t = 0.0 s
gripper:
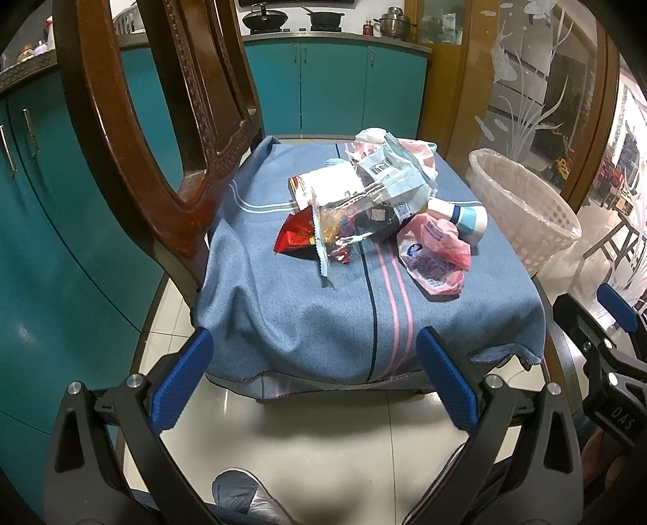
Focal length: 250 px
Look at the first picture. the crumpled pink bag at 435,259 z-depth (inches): 8.7
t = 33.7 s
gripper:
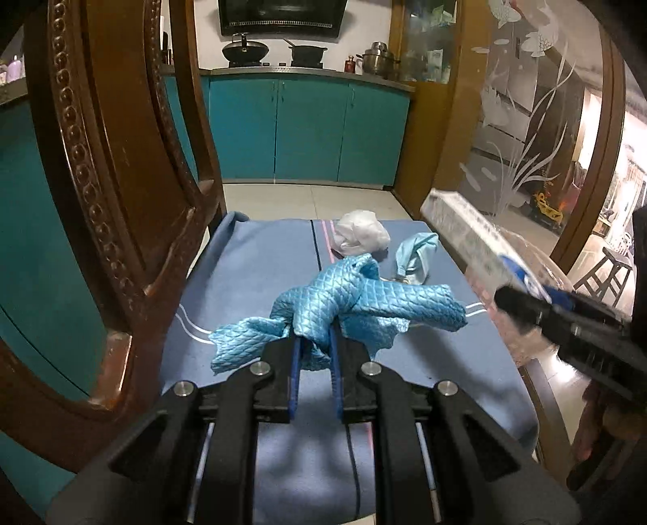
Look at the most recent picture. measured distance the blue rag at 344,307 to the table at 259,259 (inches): 10.4
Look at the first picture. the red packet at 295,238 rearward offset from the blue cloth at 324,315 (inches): 1.6
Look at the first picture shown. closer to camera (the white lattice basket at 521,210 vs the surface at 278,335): surface at 278,335
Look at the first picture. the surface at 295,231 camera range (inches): 10.3
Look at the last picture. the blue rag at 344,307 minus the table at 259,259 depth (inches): -9.7
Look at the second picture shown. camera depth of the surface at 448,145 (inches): 40.4
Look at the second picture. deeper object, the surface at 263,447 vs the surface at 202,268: surface at 202,268
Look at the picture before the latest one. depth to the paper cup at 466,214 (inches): 9.4
